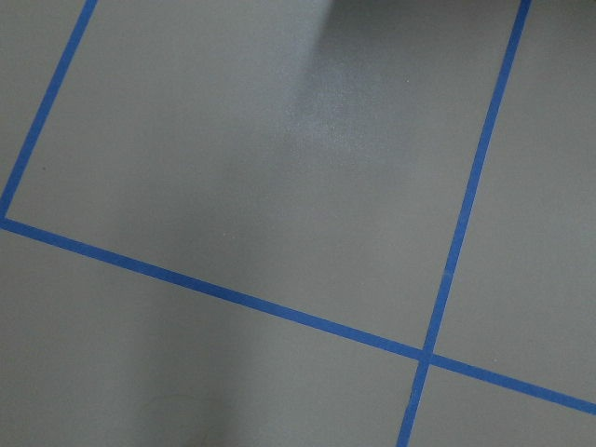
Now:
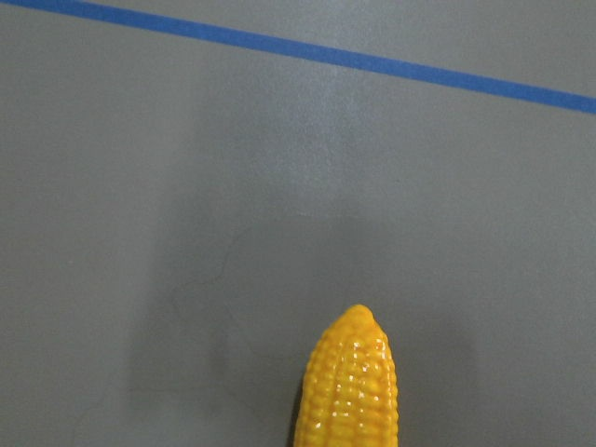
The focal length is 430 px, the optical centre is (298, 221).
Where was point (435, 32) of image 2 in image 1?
[286, 284]
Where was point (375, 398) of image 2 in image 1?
out of view
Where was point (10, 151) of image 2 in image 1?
[23, 343]
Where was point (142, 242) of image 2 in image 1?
[93, 404]
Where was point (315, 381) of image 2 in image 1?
out of view
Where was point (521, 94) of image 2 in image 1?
[331, 331]
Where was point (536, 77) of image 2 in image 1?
[344, 321]
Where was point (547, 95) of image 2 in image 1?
[347, 333]
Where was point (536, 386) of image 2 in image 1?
out of view
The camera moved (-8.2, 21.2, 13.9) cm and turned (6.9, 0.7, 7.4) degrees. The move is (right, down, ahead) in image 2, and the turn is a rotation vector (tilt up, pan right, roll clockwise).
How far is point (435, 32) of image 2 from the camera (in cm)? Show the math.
In image 1: (286, 284)
Lens distortion: small
Corrected for the turn = (286, 284) rotated by (-6.9, -0.7, -7.4) degrees = (292, 339)
Parallax in y = 339 - 32 = 307 px
Pixels from centre = 339 - 221 = 118 px
Depth = (focal length * move down - pixels from centre * move ahead) / parallax = (430 * 21.2 - 118 * 13.9) / 307 = (9116 - 1640.2) / 307 = 7475.8 / 307 = 24.4 cm
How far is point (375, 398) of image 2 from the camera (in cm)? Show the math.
In image 1: out of view, so can't triangulate
Estimated depth: about 15.6 cm
